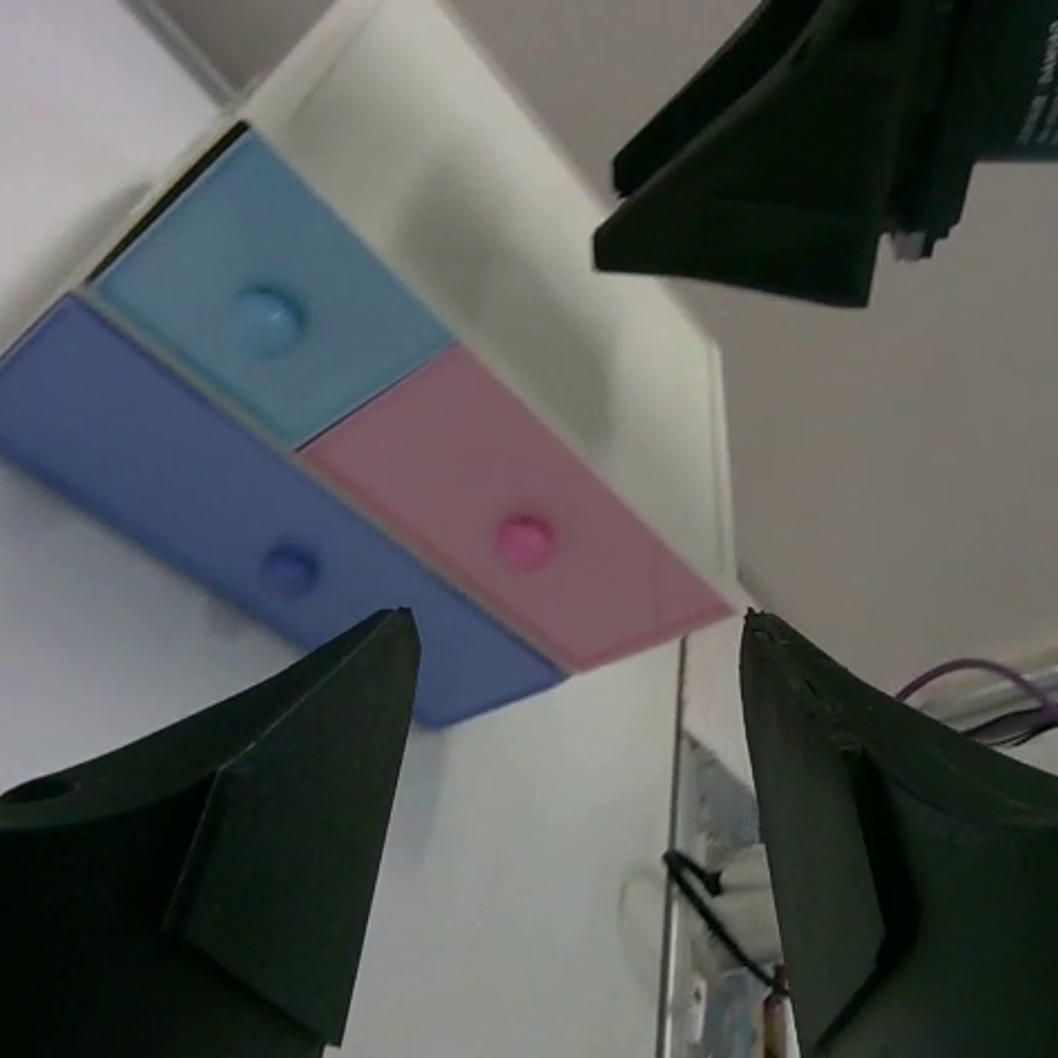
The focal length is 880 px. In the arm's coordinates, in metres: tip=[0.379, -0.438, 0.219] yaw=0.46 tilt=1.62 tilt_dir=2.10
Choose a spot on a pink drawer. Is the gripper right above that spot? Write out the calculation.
Pink drawer: pixel (449, 460)
Where the gripper would land: (28, 929)
Gap right in the image ≈ 0.021 m
Gap up in the image ≈ 0.122 m
Image right, in the arm's axes = (cos(yaw), sin(yaw)) = (cos(0.46), sin(0.46)) = (0.896, 0.444)
Image up, in the arm's axes = (-sin(yaw), cos(yaw)) = (-0.444, 0.896)
Move = gap right × image right + gap up × image up = 0.021 × (0.896, 0.444) + 0.122 × (-0.444, 0.896) = (-0.035, 0.119) m
New position = tip + move = (0.379, -0.438) + (-0.035, 0.119) = (0.344, -0.319) m
Distance to move = √((-0.035)² + 0.119²) = 0.124 m
Lined up (within 0.02 m)? 0.124 ≥ 0.02, so no
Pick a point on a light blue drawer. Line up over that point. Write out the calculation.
Light blue drawer: pixel (246, 282)
Where the gripper would land: (28, 929)
Gap right in the image ≈ -0.058 m (measured parallel to the ground, though from here the point appears right of the landing spot)
Gap up in the image ≈ 0.121 m
Image right, in the arm's axes = (cos(yaw), sin(yaw)) = (cos(0.46), sin(0.46)) = (0.896, 0.444)
Image up, in the arm's axes = (-sin(yaw), cos(yaw)) = (-0.444, 0.896)
Move = gap right × image right + gap up × image up = -0.058 × (0.896, 0.444) + 0.121 × (-0.444, 0.896) = (-0.106, 0.083) m
New position = tip + move = (0.379, -0.438) + (-0.106, 0.083) = (0.273, -0.355) m
Distance to move = √((-0.106)² + 0.083²) = 0.135 m
Lined up before moving (within 0.02 m)? 0.135 ≥ 0.02, so no
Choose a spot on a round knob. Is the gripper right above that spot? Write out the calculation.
Round knob: pixel (523, 539)
Where the gripper would land: (28, 929)
Gap right in the image ≈ 0.061 m
Gap up in the image ≈ 0.119 m
Image right, in the arm's axes = (cos(yaw), sin(yaw)) = (cos(0.46), sin(0.46)) = (0.896, 0.444)
Image up, in the arm's axes = (-sin(yaw), cos(yaw)) = (-0.444, 0.896)
Move = gap right × image right + gap up × image up = 0.061 × (0.896, 0.444) + 0.119 × (-0.444, 0.896) = (0.002, 0.134) m
New position = tip + move = (0.379, -0.438) + (0.002, 0.134) = (0.381, -0.304) m
Distance to move = √(0.002² + 0.134²) = 0.134 m
Lined up (within 0.02 m)? 0.134 ≥ 0.02, so no
